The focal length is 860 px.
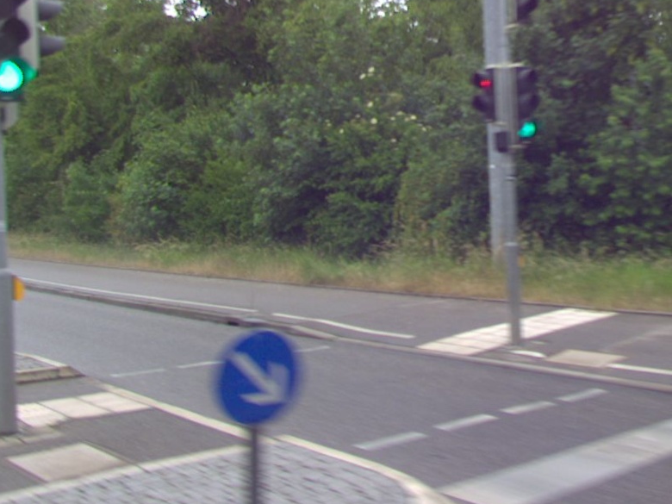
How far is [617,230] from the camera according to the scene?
579 inches

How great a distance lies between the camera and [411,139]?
1866 cm

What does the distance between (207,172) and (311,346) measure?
17516mm

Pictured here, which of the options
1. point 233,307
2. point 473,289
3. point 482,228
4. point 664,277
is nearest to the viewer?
point 664,277

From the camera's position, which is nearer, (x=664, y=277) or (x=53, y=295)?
(x=664, y=277)

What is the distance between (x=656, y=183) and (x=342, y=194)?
838 centimetres

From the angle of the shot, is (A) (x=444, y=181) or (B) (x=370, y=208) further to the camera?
(B) (x=370, y=208)

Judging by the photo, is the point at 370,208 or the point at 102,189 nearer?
the point at 370,208

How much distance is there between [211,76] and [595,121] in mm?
24688

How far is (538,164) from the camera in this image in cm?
1592

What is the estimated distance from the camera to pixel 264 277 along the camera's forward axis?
19.1m

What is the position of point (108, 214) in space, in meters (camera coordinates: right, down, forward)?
(-8.90, -1.48, 35.88)

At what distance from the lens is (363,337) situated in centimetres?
1128

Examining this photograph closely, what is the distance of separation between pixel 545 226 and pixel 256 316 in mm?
5566

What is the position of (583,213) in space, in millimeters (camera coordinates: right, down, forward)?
(4556, -688, 15371)

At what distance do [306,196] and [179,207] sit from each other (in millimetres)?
7652

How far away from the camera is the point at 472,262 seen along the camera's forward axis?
52.9ft

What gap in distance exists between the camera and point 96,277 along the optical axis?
81.7 ft

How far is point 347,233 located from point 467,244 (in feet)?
12.6

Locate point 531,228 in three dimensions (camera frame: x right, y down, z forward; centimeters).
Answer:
(360, -42, 1555)

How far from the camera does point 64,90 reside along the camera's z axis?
42.7 m

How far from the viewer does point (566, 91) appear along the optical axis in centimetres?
1538

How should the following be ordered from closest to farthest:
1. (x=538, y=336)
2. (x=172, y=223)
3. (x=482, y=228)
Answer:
(x=538, y=336) → (x=482, y=228) → (x=172, y=223)
